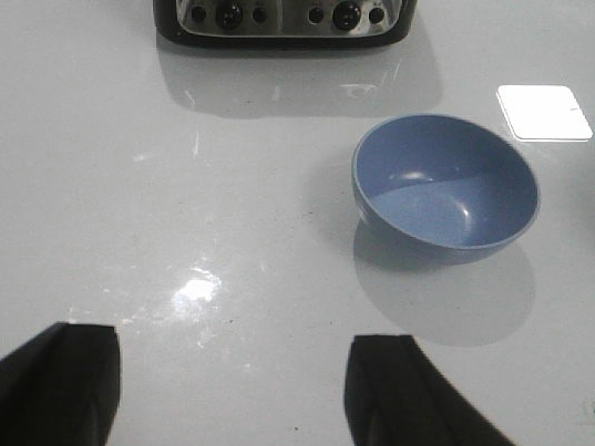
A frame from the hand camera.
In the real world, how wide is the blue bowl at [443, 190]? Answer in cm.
About 13.3 centimeters across.
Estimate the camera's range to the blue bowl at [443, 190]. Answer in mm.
Depth: 459 millimeters.
